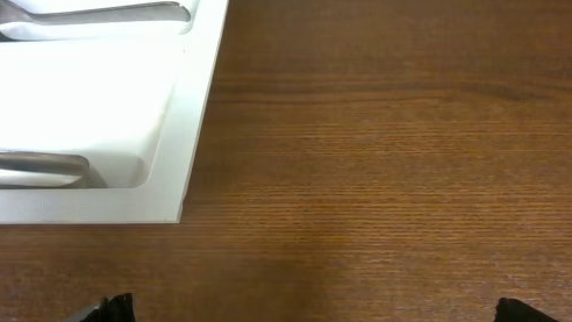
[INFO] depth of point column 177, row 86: 19.7 cm
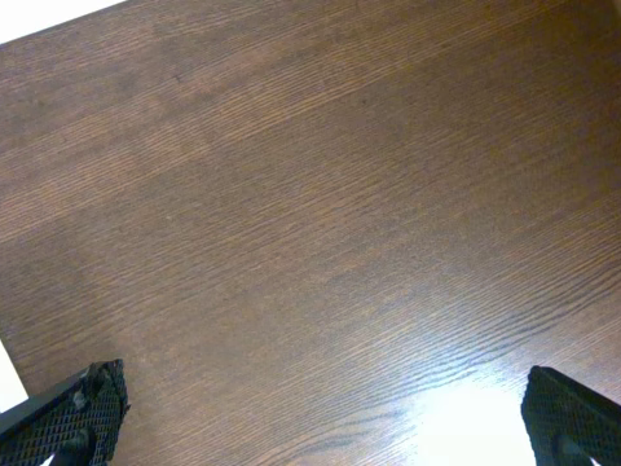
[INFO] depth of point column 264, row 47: 36.8 cm
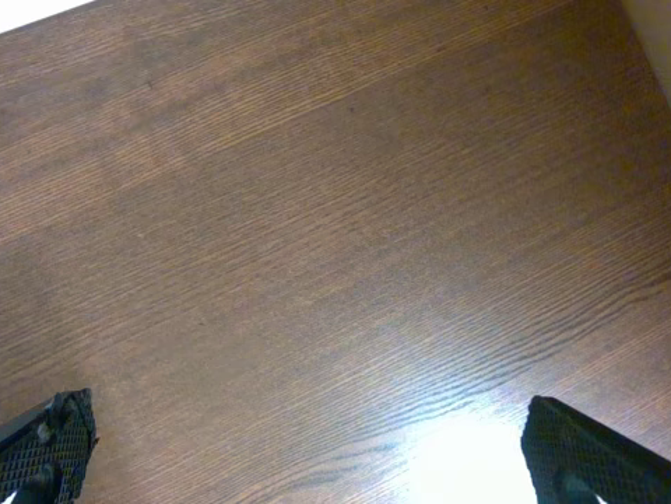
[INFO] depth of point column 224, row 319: 34.7 cm
